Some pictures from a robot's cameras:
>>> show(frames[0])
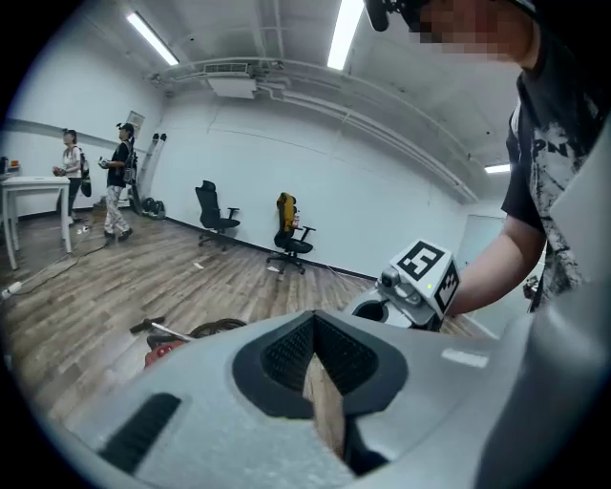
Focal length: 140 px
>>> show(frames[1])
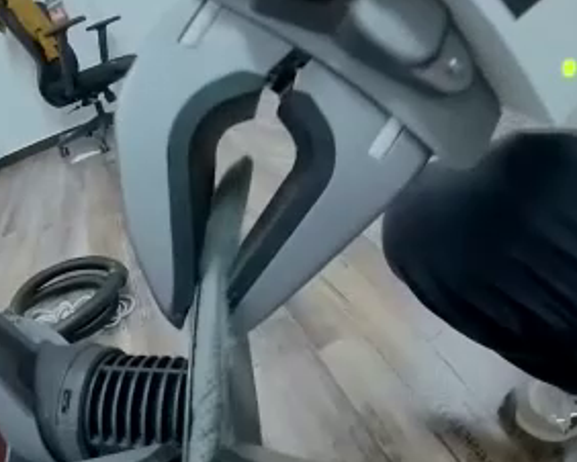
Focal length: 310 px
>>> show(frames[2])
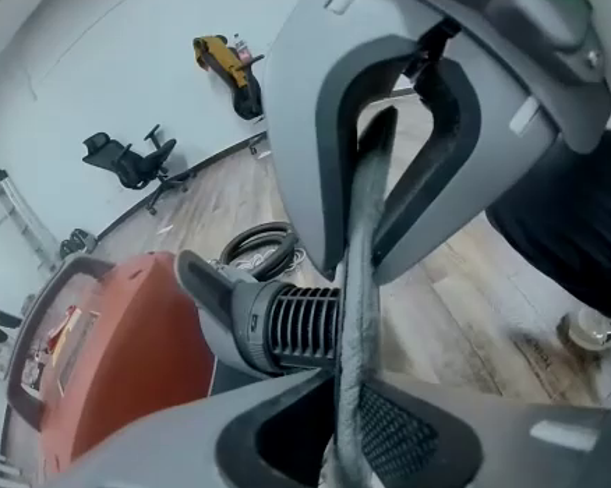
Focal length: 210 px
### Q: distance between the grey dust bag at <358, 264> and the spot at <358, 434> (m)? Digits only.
0.07

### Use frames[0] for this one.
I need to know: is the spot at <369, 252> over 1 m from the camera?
Yes.

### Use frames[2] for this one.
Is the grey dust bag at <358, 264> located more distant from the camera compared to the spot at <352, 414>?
Yes.

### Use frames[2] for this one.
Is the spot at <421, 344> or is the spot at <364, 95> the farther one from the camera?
spot at <421, 344>

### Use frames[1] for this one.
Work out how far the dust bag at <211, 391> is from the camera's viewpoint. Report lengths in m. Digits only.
0.10

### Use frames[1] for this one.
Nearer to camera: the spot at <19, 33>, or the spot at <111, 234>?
spot at <111, 234>

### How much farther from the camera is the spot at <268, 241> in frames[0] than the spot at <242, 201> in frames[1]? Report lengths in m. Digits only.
2.67

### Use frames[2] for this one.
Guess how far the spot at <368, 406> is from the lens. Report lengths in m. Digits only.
0.06

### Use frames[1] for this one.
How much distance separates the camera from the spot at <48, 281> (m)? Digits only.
0.64

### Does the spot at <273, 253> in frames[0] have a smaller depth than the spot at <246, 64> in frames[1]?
No.

